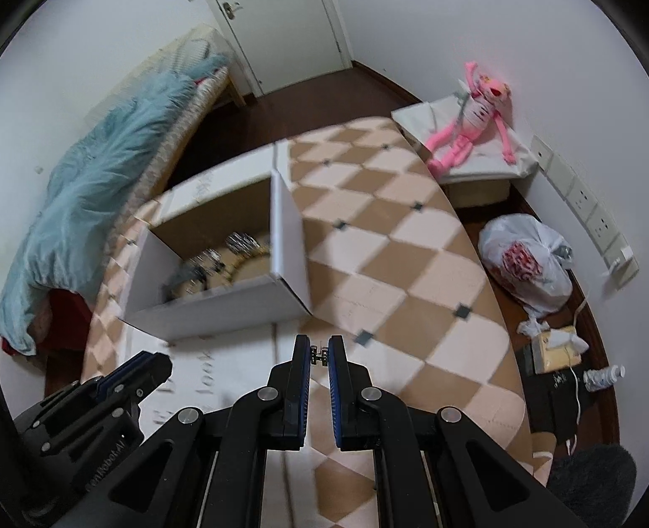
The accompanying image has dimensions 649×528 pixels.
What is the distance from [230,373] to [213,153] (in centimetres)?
168.9

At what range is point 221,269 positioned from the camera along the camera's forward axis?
0.275 meters

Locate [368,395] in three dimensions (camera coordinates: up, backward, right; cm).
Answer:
(-4.0, -7.2, 1.4)

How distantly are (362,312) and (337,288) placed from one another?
1.29 inches

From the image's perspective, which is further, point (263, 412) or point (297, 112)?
point (297, 112)

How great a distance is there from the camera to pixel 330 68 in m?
1.870

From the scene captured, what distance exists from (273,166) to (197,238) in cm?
16.0

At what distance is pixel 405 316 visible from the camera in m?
0.197

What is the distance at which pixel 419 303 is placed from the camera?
20.0cm

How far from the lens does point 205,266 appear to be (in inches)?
11.30

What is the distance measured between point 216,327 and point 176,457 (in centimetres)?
19.0

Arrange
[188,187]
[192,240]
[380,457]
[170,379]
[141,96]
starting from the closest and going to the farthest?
[380,457] → [170,379] → [192,240] → [188,187] → [141,96]

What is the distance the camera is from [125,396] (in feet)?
0.316

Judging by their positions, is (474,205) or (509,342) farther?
(474,205)

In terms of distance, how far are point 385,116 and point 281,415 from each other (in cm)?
146.2

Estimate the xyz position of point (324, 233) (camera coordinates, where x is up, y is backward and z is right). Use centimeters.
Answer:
(3.1, -26.6, 0.0)

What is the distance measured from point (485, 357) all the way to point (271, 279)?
0.168m

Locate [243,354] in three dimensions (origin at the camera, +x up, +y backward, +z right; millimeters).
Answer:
(-81, -217, -74)

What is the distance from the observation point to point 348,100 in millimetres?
1442

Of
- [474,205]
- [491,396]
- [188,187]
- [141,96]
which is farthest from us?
[141,96]

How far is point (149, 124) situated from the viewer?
0.638 metres

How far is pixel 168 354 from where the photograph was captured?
236mm

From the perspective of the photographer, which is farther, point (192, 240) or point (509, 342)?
point (192, 240)
